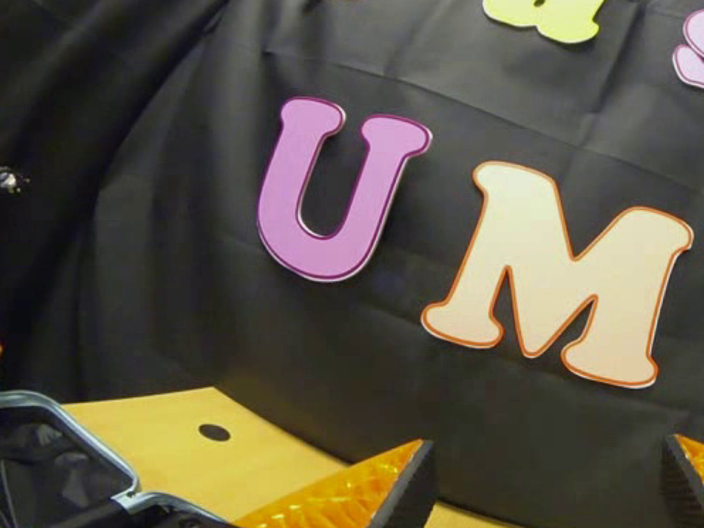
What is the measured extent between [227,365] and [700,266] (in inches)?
32.82

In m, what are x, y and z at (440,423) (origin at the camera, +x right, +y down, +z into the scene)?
(0.116, 0.273, 0.642)

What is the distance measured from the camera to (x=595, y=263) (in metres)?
0.58

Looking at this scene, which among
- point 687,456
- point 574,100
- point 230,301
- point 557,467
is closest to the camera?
point 687,456

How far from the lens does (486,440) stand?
616mm

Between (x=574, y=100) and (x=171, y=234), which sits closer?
(x=574, y=100)

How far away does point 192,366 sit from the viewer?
2.804 feet

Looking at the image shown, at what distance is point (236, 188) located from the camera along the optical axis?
80.9 centimetres

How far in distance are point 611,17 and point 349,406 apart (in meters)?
0.92

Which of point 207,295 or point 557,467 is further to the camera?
point 207,295

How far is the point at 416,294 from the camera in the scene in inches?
26.09

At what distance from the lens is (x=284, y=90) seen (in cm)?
81.0

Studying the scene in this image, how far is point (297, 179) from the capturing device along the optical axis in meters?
0.76

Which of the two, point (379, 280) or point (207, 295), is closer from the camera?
point (379, 280)

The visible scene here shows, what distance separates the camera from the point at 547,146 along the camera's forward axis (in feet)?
2.07

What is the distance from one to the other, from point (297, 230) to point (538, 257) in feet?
1.26

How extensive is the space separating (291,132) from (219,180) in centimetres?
17.5

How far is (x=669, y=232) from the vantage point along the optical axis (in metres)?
0.55

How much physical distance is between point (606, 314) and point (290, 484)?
58.2 centimetres

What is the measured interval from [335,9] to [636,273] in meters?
0.82

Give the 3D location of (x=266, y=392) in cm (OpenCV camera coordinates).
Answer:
(-17.1, 24.9, 77.9)

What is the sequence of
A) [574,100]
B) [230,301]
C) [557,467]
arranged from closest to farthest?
1. [557,467]
2. [574,100]
3. [230,301]

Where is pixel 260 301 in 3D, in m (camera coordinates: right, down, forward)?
(-0.162, 0.071, 0.769)
